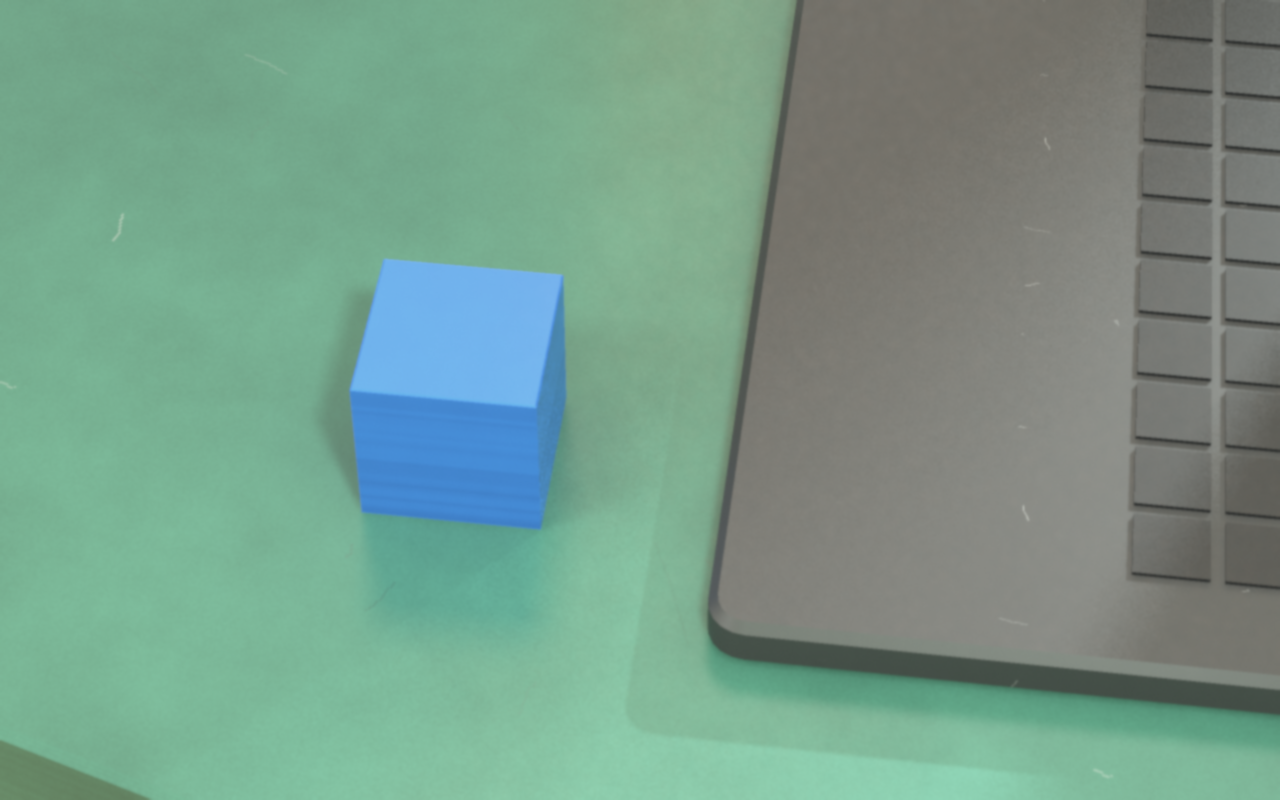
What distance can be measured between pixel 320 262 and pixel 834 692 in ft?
0.552

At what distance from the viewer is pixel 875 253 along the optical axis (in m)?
0.695

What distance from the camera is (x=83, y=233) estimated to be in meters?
0.716

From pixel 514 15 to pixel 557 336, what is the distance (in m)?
0.145

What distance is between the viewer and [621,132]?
741 mm

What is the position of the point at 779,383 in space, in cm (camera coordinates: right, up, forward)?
(3.0, 0.4, 66.7)

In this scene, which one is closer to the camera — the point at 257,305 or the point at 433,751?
the point at 433,751

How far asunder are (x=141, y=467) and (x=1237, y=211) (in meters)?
0.254

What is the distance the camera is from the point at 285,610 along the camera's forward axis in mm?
640

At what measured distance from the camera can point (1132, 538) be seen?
2.092 feet

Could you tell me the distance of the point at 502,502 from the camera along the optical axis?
2.130ft

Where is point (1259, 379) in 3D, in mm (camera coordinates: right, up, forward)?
(134, 4, 667)

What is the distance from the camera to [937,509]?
0.643 metres

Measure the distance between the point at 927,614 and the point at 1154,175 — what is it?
14.3 centimetres

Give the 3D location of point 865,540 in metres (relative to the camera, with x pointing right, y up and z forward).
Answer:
(0.047, -0.029, 0.637)

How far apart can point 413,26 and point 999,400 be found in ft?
0.633

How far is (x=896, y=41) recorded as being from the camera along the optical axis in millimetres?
745

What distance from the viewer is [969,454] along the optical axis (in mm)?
653

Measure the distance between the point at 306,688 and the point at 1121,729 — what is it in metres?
0.165

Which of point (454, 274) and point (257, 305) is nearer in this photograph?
point (454, 274)
